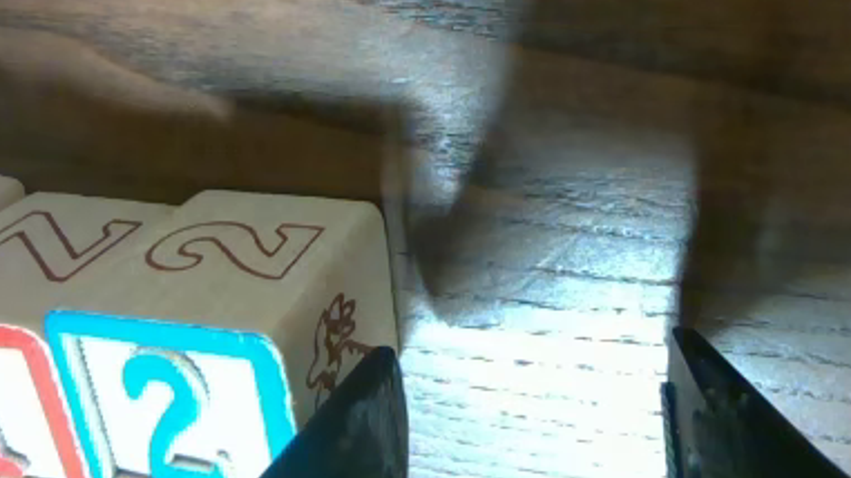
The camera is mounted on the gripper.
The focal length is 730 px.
State the gripper-frame displacement from the fingertips to the block seen at (206, 342). Report lengths in cm.
Left 3.3 cm, up 1.8 cm and back 1.0 cm.
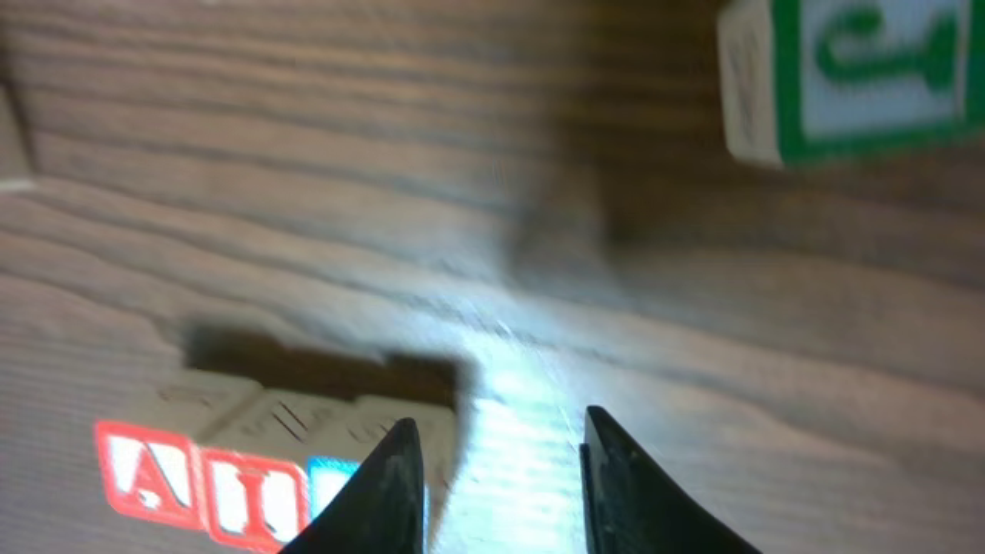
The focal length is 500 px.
State the gripper-frame displacement from the fingertips to the cube seen at (853, 76). Report lengths in cm.
Right 5.8 cm, up 6.7 cm and forward 1.3 cm.
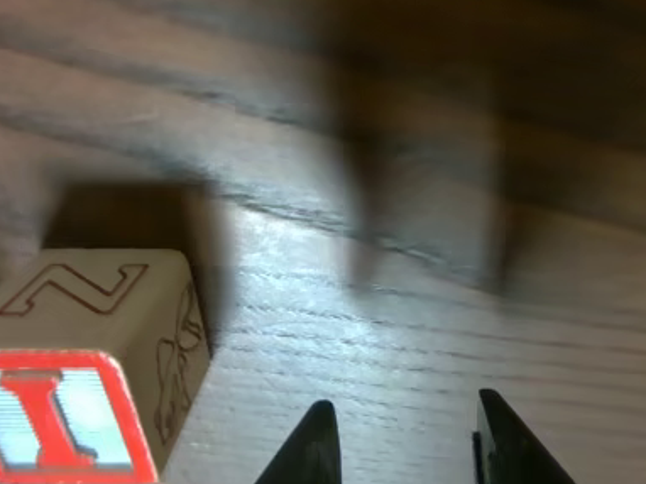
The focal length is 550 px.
State the gripper-frame displacement from the fingertips to the block seen at (68, 366). Report lengths in cm.
Left 4.8 cm, up 2.1 cm and back 0.6 cm.
